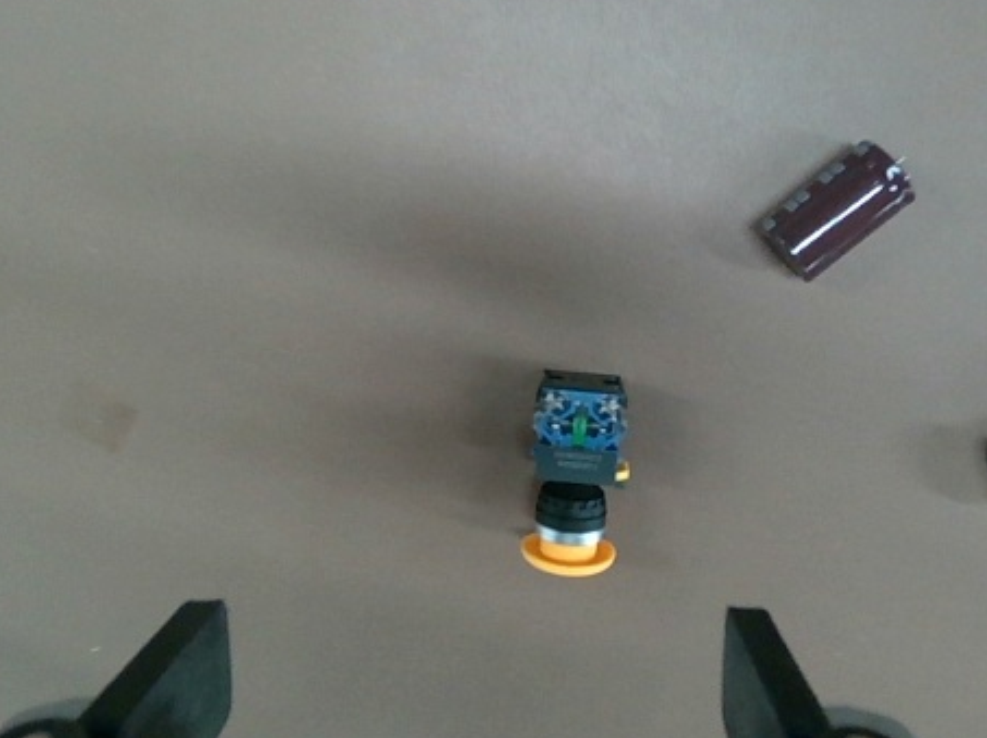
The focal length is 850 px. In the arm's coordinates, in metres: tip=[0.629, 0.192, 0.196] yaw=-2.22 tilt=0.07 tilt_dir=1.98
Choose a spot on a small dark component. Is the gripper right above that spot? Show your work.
Small dark component: pixel (861, 190)
Going straight down, the gripper lands at: (525, 377)
Gap right in the picture ≈ 0.126 m
Gap up in the picture ≈ 0.077 m
Picture right, in the arm's axes = (cos(yaw), sin(yaw)) = (cos(-2.22), sin(-2.22)) = (-0.605, -0.797)
Picture up, in the arm's axes = (-sin(yaw), cos(yaw)) = (0.797, -0.605)
Move = gap right · picture right + gap up · picture up = 0.126 · (-0.605, -0.797) + 0.077 · (0.797, -0.605) = (-0.015, -0.147) m
Target = tip + move = (0.629, 0.192) + (-0.015, -0.147) = (0.614, 0.045) m
Distance to move = √((-0.015)² + (-0.147)²) = 0.148 m
Lined up (within 0.02 m)? 0.148 ≥ 0.02, so no
